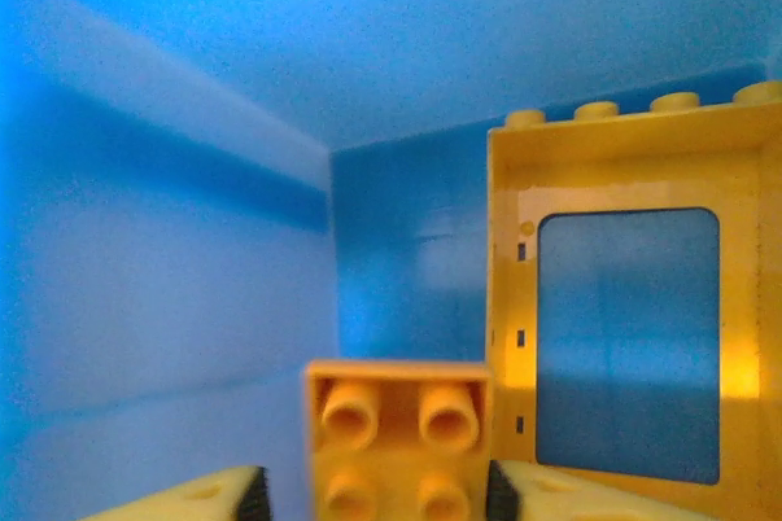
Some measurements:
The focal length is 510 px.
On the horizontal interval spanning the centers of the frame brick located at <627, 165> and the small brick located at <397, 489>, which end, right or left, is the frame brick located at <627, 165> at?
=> Right.
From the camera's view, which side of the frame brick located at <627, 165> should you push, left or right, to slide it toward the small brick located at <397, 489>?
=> Right.
